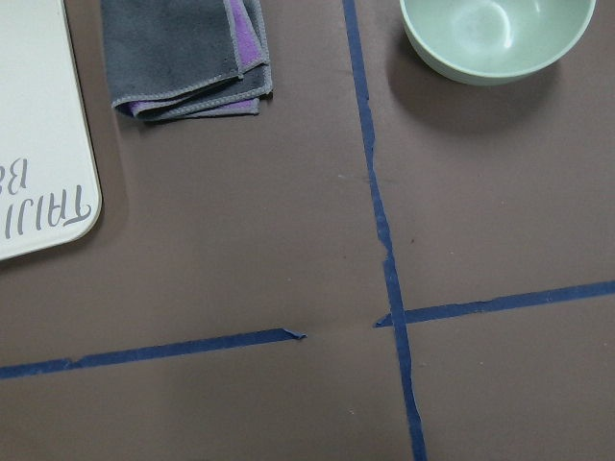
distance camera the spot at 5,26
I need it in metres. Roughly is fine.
Looks like 0.40 m.
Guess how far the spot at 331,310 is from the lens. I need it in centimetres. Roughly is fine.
Depth: 35 cm.
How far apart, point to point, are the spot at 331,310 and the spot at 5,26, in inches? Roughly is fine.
Just about 15 in.
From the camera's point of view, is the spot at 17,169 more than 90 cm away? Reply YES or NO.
NO
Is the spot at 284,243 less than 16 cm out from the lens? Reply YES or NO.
NO
